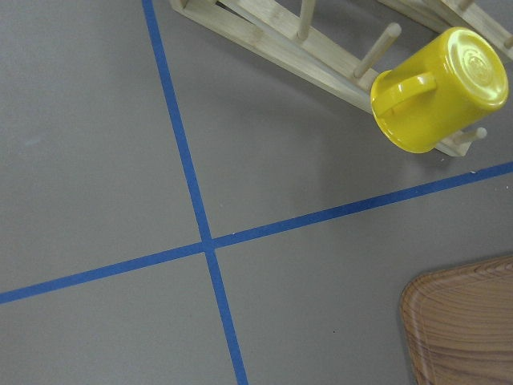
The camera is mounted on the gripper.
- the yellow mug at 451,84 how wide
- Best guess: 0.064 m.
